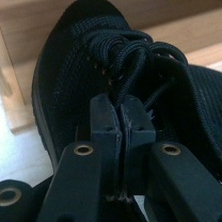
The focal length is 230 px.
Check if pixel x=81, y=83 is closer to camera than pixel x=183, y=46. Reply YES or NO. -> YES
Check if pixel x=62, y=110 is closer to camera than pixel x=35, y=6. Reply YES or NO. -> YES
Check if pixel x=92, y=157 is closer to camera than pixel x=27, y=124. Reply YES or NO. -> YES
Report the depth value at pixel x=122, y=178. -> about 86 mm
